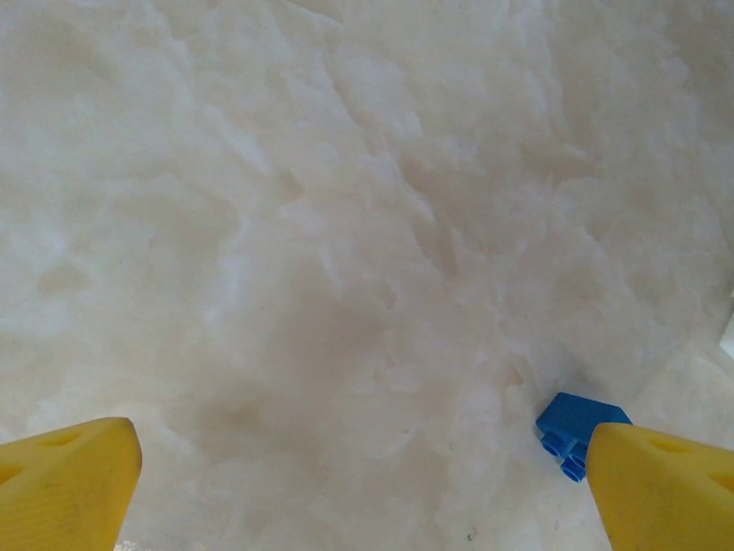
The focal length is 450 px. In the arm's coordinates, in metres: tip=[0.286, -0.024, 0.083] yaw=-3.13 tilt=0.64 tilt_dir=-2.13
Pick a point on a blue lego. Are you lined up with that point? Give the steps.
Blue lego: pixel (569, 419)
Going straight down, the gripper lands at: (286, 388)
Error right in the picture ≈ 0.113 m
Error up in the picture ≈ -0.015 m
Picture right, in the arm's axes = (cos(yaw), sin(yaw)) = (cos(-3.13), sin(-3.13)) = (-1.000, -0.012)
Picture up, in the arm's axes = (-sin(yaw), cos(yaw)) = (0.012, -1.000)
Move = error right × picture right + error up × picture up = 0.113 × (-1.000, -0.012) + (-0.015) × (0.012, -1.000) = (-0.113, 0.014) m
New position = tip + move = (0.286, -0.024) + (-0.113, 0.014) = (0.173, -0.010) m
Length of the move = √((-0.113)² + 0.014²) = 0.114 m
Lined up (within 0.02 m)? 0.114 ≥ 0.02, so no
